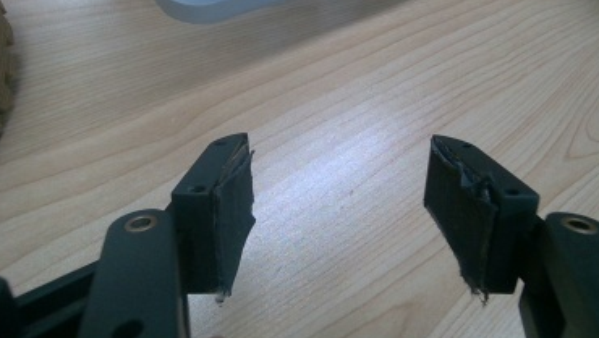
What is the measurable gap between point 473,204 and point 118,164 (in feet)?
0.47

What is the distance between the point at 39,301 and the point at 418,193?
0.15m

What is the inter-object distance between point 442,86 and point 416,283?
0.12m

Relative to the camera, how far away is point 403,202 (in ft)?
0.55

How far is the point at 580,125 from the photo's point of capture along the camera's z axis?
8.47 inches

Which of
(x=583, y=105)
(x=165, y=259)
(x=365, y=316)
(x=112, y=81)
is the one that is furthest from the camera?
(x=583, y=105)

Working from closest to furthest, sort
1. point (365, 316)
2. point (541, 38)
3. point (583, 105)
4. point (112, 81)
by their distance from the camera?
point (365, 316)
point (112, 81)
point (583, 105)
point (541, 38)

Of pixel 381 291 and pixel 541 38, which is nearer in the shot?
pixel 381 291

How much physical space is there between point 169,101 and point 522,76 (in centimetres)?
22.4

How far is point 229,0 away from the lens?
0.20 m

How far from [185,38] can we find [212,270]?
0.517 feet

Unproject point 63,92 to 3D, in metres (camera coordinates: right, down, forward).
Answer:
(-0.110, -0.036, 0.169)

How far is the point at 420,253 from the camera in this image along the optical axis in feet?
0.52

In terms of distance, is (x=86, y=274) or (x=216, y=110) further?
(x=216, y=110)

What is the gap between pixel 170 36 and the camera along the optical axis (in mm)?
197

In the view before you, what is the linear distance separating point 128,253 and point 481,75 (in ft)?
0.76

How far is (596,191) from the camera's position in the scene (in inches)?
7.51

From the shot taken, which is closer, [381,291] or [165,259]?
[165,259]

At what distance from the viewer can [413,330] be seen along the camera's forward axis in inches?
5.52

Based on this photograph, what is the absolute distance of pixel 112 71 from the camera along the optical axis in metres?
0.18

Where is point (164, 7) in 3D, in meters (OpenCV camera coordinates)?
(-0.076, -0.092, 0.202)

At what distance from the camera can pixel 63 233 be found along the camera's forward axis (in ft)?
0.46

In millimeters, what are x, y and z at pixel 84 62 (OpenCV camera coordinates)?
(-107, -53, 179)
